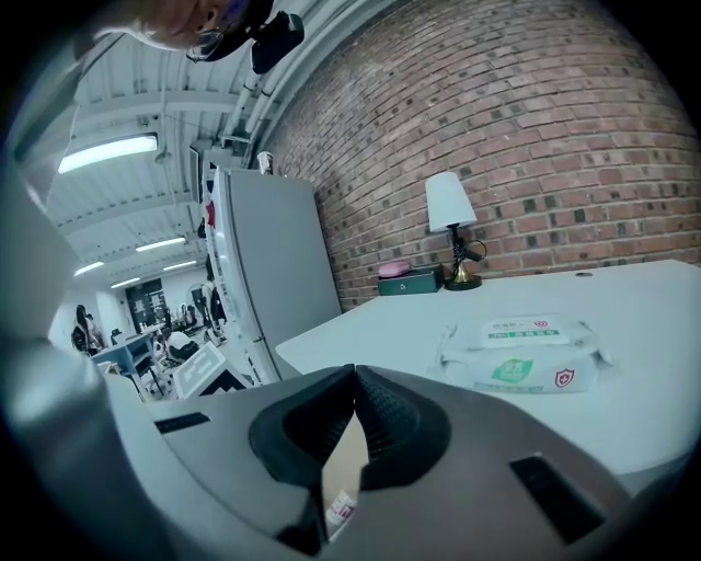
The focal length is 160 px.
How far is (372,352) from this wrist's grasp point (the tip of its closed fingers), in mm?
207

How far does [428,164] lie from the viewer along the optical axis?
1.865 ft

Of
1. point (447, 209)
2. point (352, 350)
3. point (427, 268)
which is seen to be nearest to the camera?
point (352, 350)

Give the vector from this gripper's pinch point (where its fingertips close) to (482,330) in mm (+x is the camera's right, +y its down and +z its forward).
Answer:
(167, 7, 63)

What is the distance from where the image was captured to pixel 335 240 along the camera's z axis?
1.048 meters

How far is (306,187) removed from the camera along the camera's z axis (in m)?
0.946

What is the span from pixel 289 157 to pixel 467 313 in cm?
167.0

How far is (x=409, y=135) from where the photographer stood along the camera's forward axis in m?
0.576

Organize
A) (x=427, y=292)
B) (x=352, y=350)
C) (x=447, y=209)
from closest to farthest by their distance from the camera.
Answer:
(x=352, y=350) → (x=447, y=209) → (x=427, y=292)

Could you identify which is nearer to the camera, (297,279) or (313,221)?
(297,279)

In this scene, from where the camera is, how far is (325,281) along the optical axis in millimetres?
1009

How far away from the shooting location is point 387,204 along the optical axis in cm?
74.7

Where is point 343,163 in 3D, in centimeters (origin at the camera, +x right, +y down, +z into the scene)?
(-5.5, -69.6, 85.6)

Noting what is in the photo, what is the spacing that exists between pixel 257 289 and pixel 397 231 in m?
0.708

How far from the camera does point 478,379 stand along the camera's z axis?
128 millimetres

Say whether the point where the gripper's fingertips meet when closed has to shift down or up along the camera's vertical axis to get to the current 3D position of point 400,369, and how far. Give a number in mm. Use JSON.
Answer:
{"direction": "down", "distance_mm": 77}

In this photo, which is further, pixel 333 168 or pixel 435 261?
pixel 333 168

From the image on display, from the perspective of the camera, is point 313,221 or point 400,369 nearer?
point 400,369

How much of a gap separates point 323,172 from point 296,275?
71.1 cm

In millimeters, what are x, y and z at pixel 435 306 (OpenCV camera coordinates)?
(232, 70, 435)

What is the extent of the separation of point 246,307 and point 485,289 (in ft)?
3.047

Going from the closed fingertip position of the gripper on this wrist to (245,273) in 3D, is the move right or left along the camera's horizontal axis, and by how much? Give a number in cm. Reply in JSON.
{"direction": "left", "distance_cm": 47.8}

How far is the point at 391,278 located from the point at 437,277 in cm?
17.8

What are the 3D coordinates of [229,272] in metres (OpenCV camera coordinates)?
(-0.590, -0.044, 0.685)

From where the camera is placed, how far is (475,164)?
1.484 ft

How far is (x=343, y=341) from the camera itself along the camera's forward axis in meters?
0.369

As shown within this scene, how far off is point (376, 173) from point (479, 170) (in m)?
0.469
